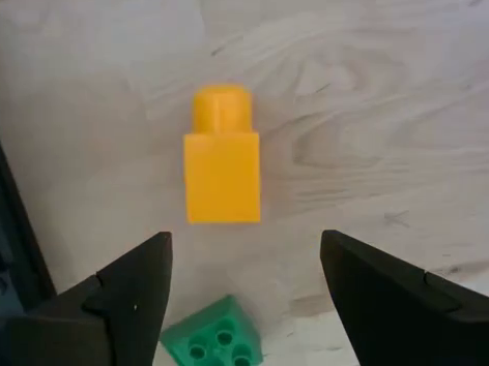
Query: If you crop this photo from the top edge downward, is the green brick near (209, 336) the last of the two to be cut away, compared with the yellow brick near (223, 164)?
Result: yes
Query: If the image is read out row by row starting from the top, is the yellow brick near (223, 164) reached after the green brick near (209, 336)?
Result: no
